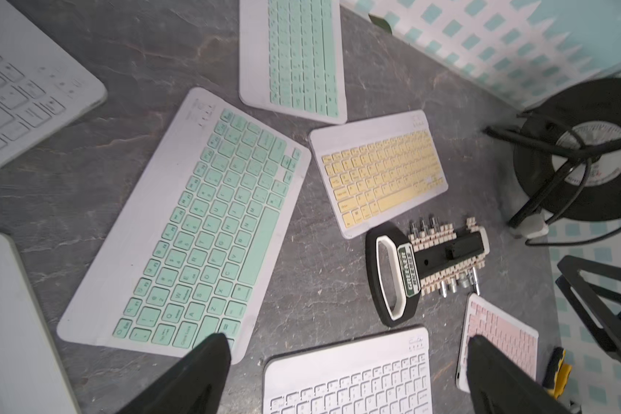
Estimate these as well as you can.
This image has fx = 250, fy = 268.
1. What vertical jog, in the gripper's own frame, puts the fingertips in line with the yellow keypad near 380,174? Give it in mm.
down 39
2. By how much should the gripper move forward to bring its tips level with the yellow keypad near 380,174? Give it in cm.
30
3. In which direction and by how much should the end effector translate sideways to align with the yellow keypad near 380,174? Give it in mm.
right 55
